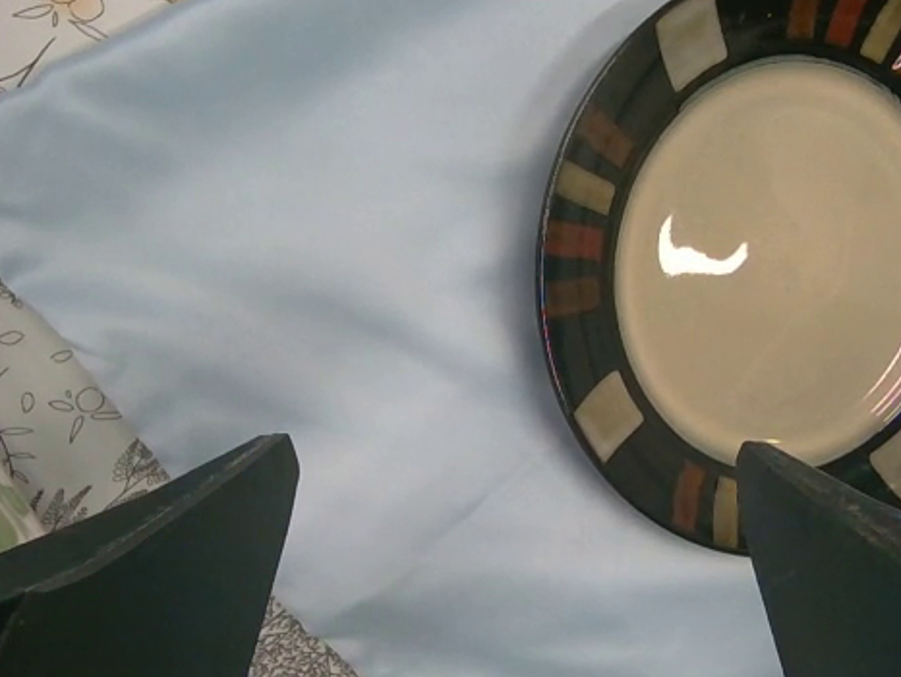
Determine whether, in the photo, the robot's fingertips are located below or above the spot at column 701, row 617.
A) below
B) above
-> B
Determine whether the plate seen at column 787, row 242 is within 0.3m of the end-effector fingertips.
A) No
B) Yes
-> B
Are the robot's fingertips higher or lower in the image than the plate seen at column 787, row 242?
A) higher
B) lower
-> B
